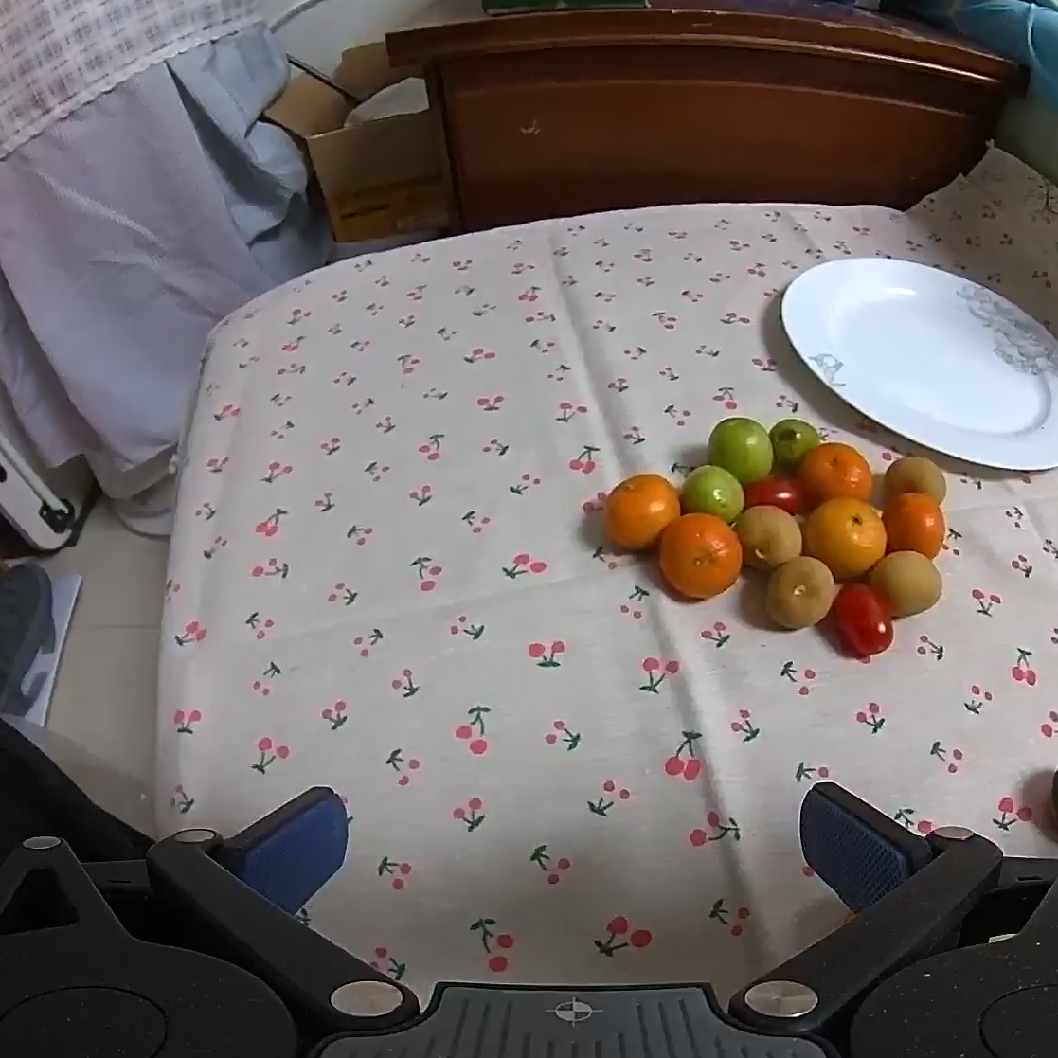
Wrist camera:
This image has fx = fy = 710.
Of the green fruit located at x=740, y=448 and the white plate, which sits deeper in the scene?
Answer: The white plate.
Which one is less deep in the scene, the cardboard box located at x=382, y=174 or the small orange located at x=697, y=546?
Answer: The small orange.
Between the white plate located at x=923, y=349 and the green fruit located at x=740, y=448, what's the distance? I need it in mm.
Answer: 181 mm.
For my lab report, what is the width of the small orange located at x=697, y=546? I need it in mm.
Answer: 32 mm.
